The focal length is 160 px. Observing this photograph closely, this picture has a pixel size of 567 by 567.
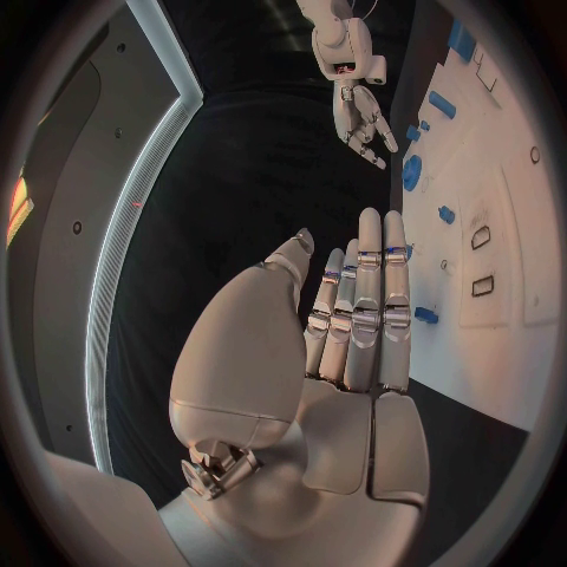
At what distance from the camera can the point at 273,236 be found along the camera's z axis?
685mm

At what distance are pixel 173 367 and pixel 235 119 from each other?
1328 mm

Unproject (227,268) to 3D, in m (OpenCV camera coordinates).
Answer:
(-0.276, -0.058, 0.714)

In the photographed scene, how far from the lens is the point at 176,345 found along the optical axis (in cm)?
72.4

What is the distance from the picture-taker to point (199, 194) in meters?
0.820

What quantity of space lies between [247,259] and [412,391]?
0.675 meters

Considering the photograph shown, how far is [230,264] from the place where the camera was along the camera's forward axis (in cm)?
71.4

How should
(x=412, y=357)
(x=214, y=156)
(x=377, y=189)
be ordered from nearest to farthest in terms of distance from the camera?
(x=412, y=357)
(x=377, y=189)
(x=214, y=156)

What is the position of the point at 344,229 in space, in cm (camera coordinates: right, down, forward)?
(24.0, -18.2, 62.7)

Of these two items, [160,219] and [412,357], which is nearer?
[412,357]

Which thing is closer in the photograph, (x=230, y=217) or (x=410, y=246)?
(x=410, y=246)

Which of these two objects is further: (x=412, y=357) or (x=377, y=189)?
(x=377, y=189)

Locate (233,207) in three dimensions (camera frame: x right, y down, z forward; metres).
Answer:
(-0.271, -0.312, 0.750)

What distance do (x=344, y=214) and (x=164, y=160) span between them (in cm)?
146.9

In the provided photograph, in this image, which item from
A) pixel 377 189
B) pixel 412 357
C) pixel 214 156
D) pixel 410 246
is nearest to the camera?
pixel 412 357

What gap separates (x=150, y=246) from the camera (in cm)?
86.3

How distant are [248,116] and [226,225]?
0.678 metres

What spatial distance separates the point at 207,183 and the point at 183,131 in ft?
2.570

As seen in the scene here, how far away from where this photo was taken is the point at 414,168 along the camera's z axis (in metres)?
0.219

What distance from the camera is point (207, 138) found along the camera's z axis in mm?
891

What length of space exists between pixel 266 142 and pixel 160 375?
1256 millimetres

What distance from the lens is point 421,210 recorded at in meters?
0.206

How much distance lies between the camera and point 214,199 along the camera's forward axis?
2.577 ft
